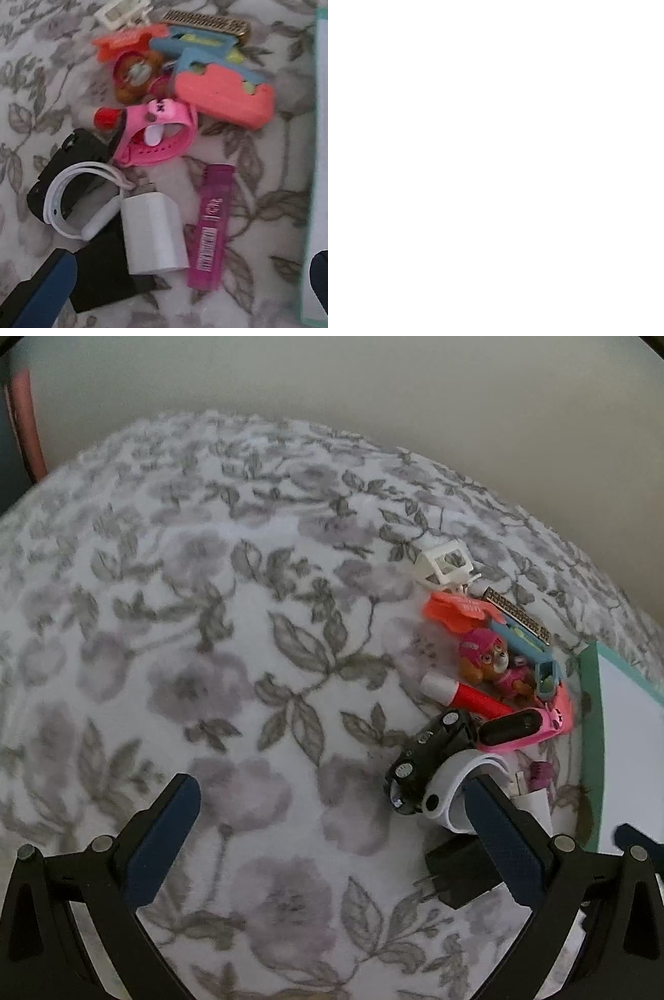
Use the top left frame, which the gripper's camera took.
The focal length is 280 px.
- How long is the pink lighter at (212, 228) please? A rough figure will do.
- 8 centimetres
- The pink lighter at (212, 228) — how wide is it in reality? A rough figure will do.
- 2 centimetres
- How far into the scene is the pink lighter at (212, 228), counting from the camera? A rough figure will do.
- 17 centimetres
